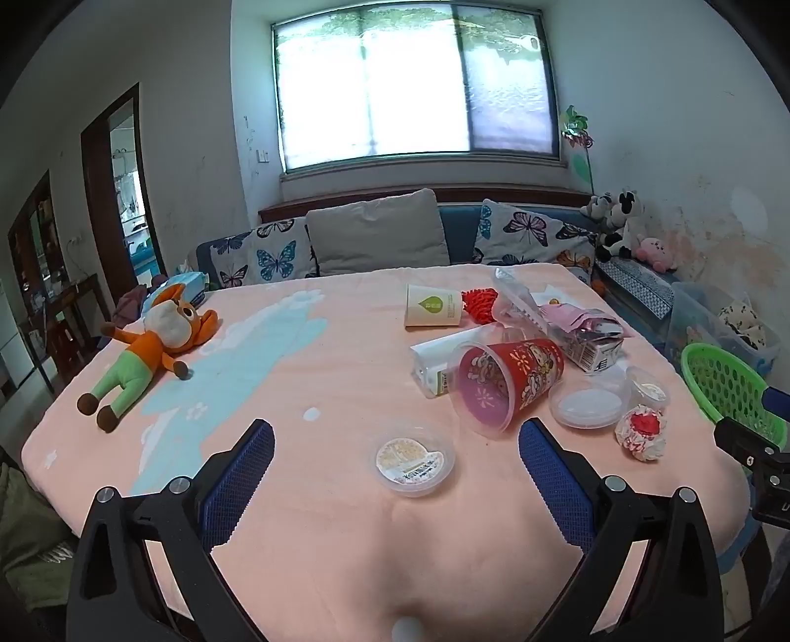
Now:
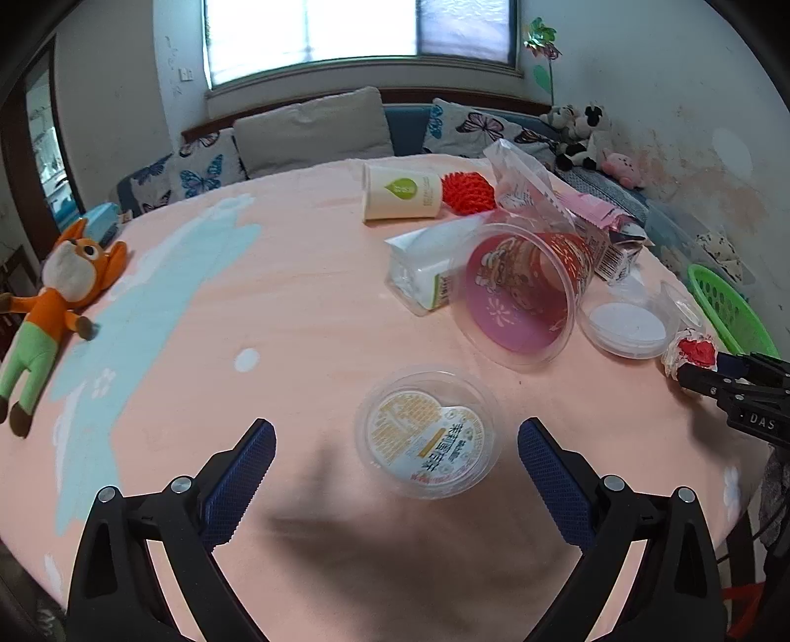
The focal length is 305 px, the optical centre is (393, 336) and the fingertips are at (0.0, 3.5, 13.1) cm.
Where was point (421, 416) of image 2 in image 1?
[412, 454]
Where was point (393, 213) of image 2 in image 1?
[426, 322]
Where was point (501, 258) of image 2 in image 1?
[489, 359]
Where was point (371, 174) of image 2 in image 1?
[409, 293]
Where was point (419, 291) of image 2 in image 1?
[430, 382]
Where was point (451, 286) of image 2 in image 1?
[449, 380]
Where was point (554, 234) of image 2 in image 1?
[523, 343]
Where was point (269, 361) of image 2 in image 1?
[326, 415]
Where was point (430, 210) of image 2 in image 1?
[454, 320]
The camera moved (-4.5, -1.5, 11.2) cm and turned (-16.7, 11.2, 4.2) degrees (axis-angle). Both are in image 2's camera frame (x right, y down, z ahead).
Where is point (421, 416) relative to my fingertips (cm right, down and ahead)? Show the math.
In image 1: (412, 454)
Lens distortion: small
With the camera's turn undone = (412, 454) rotated by (16.7, -11.2, -4.2) degrees = (357, 360)
Disparity in x = 357 - 421 = -64 px
Pixels from centre = 357 - 393 = -36 px
Depth = (focal length · move right - pixels from centre · move ahead) / disparity = (305 · (-4.5) - (-36) · 11.2) / (-64) = (-1372.5 - (-403.2)) / (-64) = -969.3 / (-64) = 15.1 cm
Right of the camera = (x - centre x) · depth / focal length = (421 - 393) · 15.1 / 305 = 1.4 cm
Down from the camera = (y - centre y) · depth / focal length = (416 - 336) · 15.1 / 305 = 4.0 cm
From the fingertips = (right, down, depth) - fingertips = (1.4, 4.0, 15.1) - (0.0, 3.5, 13.1) = (1.4, 0.5, 2.0) cm
Between the fingers? no
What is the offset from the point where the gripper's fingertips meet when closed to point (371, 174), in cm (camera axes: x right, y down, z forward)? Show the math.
In image 1: (409, 293)
Lens distortion: too large to triangulate
Depth ≈ 27.7 cm
Right of the camera ≈ -2.3 cm
Down from the camera ≈ -16.4 cm
From the fingertips = (right, down, depth) - fingertips = (-2.3, -16.4, 27.7) - (0.0, 3.5, 13.1) = (-2.3, -19.9, 14.6) cm
Between the fingers? no
